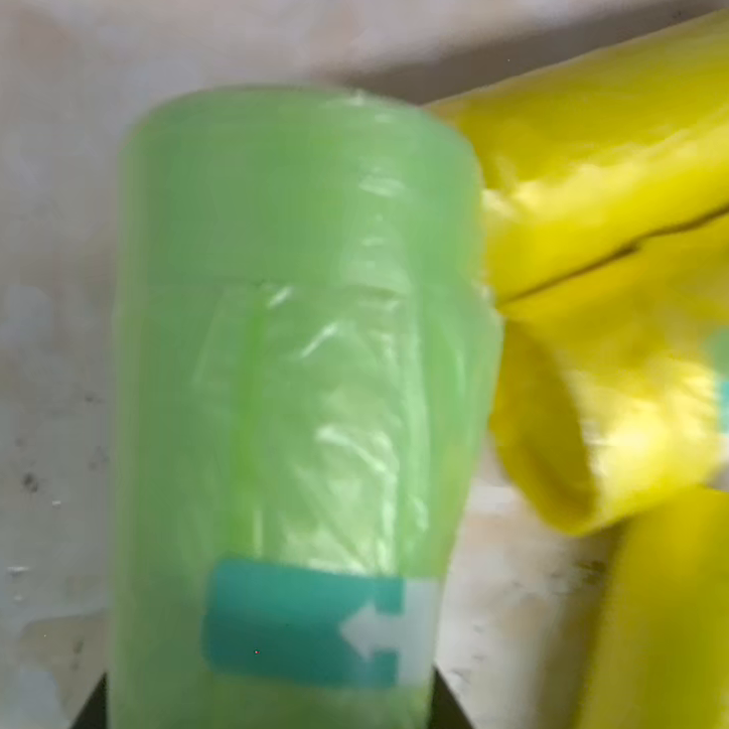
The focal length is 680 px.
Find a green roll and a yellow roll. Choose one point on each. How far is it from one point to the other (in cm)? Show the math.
Green roll: at (306, 323), depth ≈ 6.4 cm
Yellow roll: at (635, 139), depth ≈ 15.4 cm
Gap across the image ≈ 8.8 cm
Depth gap = 15.4 - 6.4 = 9.0 cm
Straight-line distance = √(gap across the image² + depth gap²) = √(8.8² + 9.0²) = 12.6 cm
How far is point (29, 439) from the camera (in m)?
0.167
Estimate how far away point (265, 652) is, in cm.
6.3
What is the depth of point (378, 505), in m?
0.065
